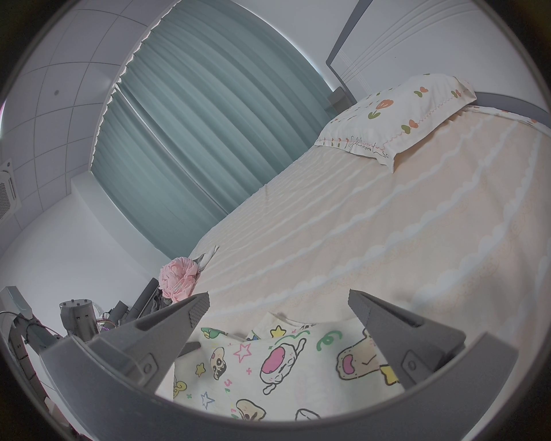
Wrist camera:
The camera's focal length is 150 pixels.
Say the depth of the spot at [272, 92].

about 109.6 cm

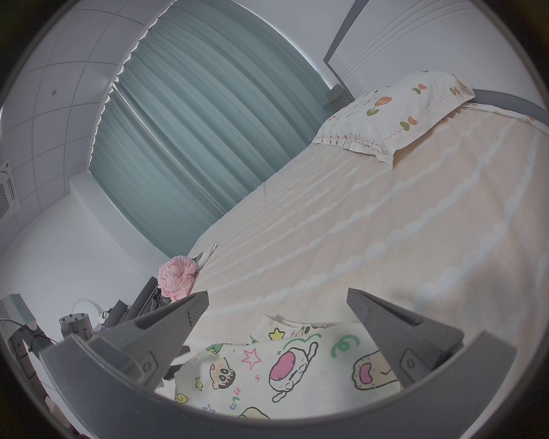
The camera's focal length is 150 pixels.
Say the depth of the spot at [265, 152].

about 137.7 cm

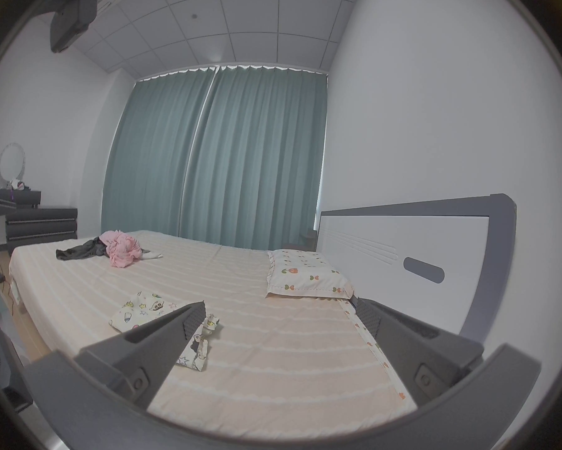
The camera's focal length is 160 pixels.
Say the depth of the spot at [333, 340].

about 42.9 cm

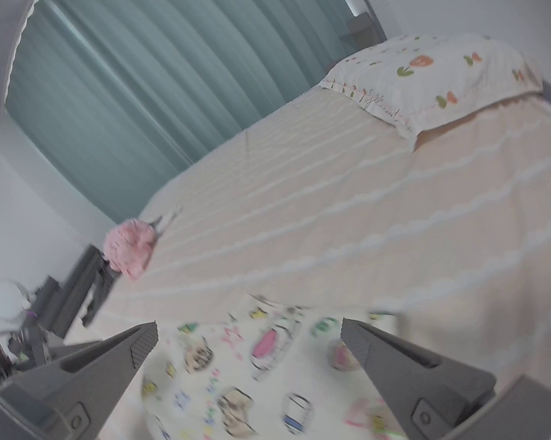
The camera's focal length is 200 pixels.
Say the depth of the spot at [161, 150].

about 152.1 cm

